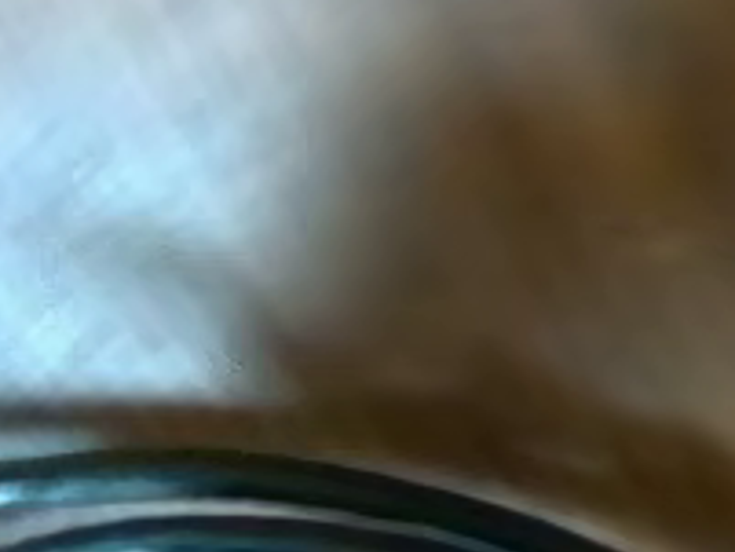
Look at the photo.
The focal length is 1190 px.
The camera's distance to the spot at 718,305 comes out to 9.7 centimetres.
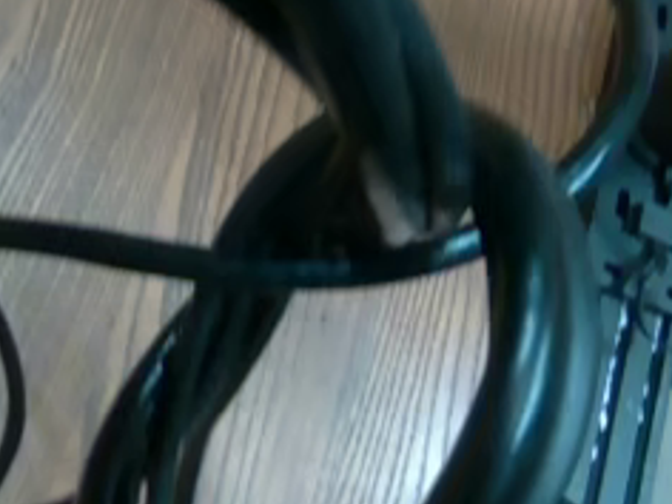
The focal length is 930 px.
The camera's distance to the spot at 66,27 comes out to 43.5 centimetres.
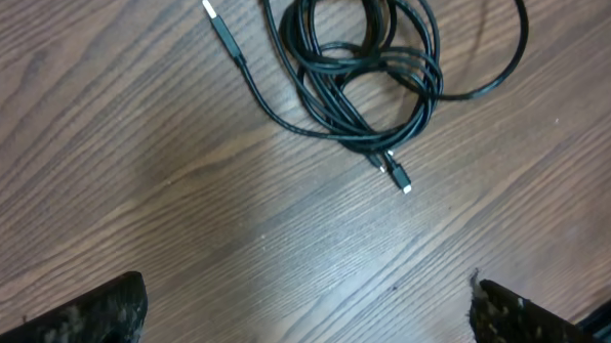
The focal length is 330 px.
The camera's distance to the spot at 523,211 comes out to 31.7 centimetres.
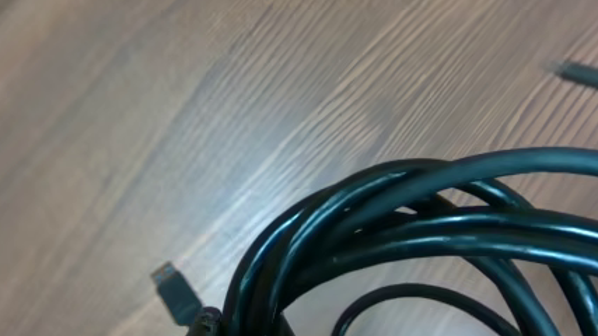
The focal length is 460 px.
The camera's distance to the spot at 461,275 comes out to 46.5 centimetres.
